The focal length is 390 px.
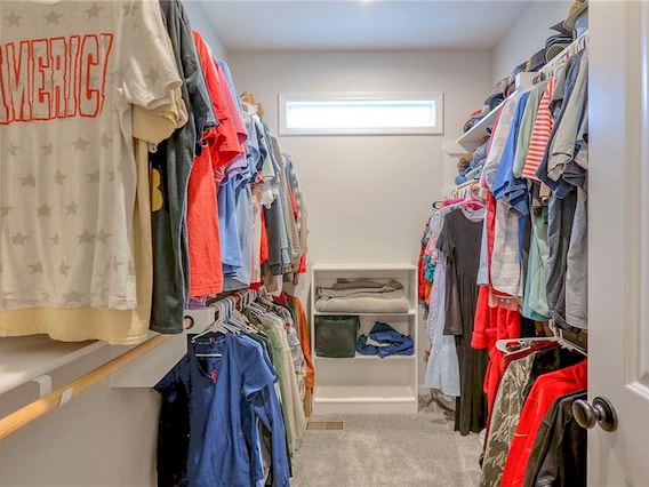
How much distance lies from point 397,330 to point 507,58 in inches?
82.4

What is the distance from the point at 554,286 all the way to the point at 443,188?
6.61ft

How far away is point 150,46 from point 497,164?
115 centimetres

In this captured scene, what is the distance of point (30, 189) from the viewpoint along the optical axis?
2.69 feet

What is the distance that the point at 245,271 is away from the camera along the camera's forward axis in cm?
128

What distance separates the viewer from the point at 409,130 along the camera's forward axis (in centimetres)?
300

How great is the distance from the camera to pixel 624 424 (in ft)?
2.29

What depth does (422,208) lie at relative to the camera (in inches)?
119

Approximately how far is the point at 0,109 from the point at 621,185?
4.07 ft

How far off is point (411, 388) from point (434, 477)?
890mm

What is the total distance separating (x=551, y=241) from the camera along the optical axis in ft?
3.63

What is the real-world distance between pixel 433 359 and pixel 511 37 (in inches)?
87.3

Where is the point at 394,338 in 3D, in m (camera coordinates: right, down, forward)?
(0.51, 0.69, 2.77)

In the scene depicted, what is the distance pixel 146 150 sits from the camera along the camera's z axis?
81 cm

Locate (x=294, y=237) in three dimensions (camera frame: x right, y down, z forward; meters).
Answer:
(-0.17, -0.03, 2.13)

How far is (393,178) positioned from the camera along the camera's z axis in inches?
119

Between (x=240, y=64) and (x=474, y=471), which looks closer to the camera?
(x=474, y=471)

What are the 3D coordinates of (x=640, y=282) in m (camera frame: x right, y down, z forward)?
(0.55, 0.07, 0.67)

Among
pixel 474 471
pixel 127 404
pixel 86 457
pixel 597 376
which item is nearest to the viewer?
pixel 597 376

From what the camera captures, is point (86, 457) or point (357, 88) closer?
point (86, 457)

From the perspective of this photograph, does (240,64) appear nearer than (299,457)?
No

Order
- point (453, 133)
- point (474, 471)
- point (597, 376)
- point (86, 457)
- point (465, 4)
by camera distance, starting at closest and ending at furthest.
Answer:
point (597, 376) → point (86, 457) → point (474, 471) → point (465, 4) → point (453, 133)

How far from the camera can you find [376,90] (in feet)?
9.88
